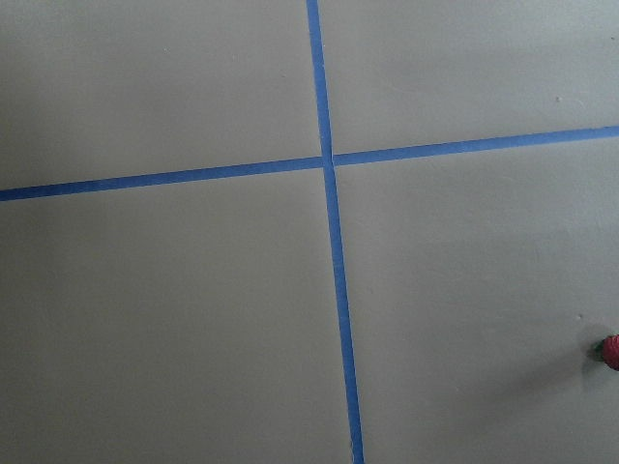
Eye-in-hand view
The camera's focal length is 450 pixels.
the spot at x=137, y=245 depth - 0.398 m.
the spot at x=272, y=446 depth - 0.397 m.
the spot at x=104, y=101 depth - 0.397 m.
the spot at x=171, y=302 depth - 0.398 m.
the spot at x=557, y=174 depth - 0.391 m.
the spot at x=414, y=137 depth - 0.393 m.
